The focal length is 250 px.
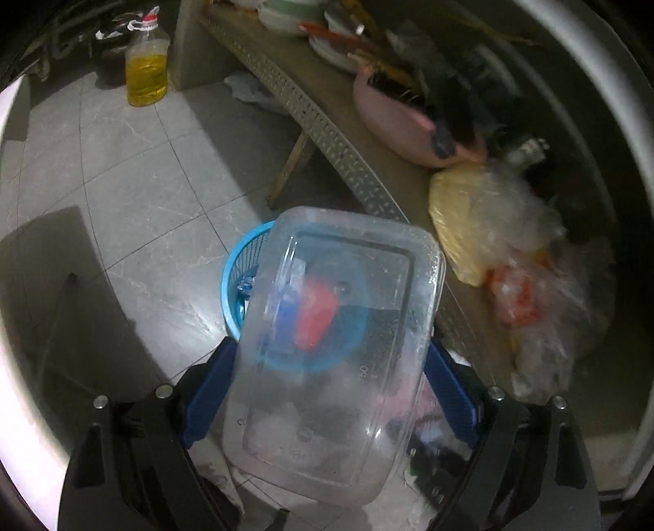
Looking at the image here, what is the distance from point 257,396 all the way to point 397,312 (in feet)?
0.236

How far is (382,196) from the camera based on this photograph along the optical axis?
0.326m

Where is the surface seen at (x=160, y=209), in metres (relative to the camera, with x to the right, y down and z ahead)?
(-0.417, -0.164, 0.511)

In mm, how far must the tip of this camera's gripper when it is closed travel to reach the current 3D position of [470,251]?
276

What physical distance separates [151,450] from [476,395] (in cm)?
11.1

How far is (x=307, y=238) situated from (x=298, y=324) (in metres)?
0.039

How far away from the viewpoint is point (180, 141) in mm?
573

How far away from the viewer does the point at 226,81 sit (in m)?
0.684

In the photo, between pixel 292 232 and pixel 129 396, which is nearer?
pixel 292 232

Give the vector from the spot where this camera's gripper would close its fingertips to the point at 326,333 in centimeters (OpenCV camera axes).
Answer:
(0.0, -1.0, -2.7)

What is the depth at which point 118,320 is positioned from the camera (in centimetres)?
40.7

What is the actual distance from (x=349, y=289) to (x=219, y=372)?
0.219 feet

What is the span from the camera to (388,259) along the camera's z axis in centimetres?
10.7

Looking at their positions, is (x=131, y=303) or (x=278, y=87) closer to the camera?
(x=278, y=87)

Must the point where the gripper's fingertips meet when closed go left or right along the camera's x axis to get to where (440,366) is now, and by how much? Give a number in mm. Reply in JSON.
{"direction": "right", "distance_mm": 49}

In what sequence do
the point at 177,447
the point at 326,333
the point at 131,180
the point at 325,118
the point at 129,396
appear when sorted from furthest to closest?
1. the point at 131,180
2. the point at 129,396
3. the point at 325,118
4. the point at 326,333
5. the point at 177,447

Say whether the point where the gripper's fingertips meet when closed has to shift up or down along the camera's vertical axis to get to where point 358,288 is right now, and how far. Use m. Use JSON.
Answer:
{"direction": "up", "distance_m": 0.029}

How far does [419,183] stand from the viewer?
350mm

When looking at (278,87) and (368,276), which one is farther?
(278,87)

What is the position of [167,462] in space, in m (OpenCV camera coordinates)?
(-0.044, 0.051, 0.043)

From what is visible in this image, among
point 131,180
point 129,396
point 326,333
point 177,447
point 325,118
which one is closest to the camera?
point 177,447

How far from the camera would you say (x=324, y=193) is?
2.343 feet

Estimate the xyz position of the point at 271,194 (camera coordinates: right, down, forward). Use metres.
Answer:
(-0.138, -0.202, 0.594)

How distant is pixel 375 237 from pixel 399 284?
0.076ft

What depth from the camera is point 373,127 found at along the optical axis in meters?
0.326

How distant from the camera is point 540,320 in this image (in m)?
0.261

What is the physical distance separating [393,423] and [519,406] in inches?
2.11
